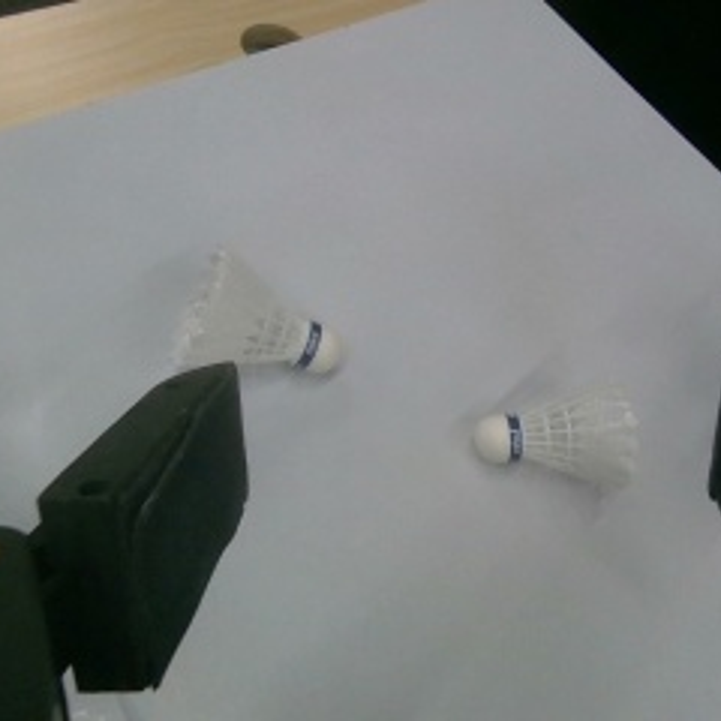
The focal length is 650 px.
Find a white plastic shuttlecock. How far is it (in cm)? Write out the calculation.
Position in the image: (572, 434)
Opposite edges: (476, 437), (635, 437)
Size in pixels = 635 - 476 = 159 px
True size ~ 8.1 cm
Depth = focal length * true size / size in pixels = 650 * 8.1 / 159 = 33.1 cm
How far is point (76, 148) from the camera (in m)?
0.36
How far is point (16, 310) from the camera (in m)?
0.31
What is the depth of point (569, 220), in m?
0.46
